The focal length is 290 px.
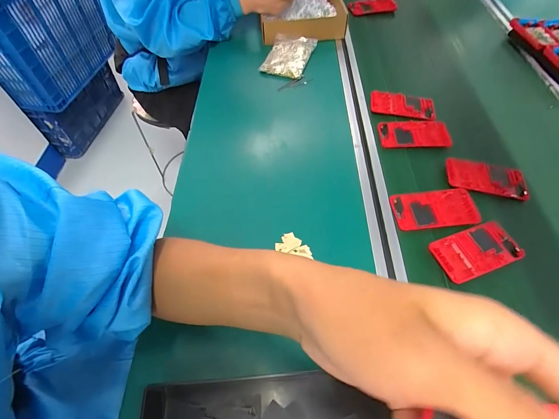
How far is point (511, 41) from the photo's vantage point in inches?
27.98

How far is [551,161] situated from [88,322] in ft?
3.700

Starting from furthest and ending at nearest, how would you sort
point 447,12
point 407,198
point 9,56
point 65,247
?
point 447,12 → point 9,56 → point 407,198 → point 65,247

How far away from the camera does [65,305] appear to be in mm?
232

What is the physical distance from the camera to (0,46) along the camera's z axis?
0.974 metres

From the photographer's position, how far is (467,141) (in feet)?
2.104

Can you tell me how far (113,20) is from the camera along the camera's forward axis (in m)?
0.722

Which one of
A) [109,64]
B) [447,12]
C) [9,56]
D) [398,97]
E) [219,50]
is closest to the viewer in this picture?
[398,97]

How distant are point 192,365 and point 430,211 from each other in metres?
0.390

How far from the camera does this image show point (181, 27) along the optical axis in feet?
2.192

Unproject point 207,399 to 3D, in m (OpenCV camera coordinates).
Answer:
(-0.078, 0.205, 0.313)

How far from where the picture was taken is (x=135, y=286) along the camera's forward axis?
25.3 cm

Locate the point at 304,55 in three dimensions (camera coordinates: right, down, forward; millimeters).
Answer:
(57, -353, 666)

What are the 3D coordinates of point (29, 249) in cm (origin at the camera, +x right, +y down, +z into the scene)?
(-18.2, 2.9, 21.3)

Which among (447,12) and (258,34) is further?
(447,12)

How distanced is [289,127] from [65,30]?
1075 mm

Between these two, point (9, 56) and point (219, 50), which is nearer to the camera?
point (219, 50)

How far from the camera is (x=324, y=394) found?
31.2cm

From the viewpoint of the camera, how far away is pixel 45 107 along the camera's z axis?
1.188m

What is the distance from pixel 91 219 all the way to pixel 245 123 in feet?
2.040

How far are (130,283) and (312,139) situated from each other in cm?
68.2

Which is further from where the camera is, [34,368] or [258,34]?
[258,34]

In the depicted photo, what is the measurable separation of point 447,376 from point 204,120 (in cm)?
78.8
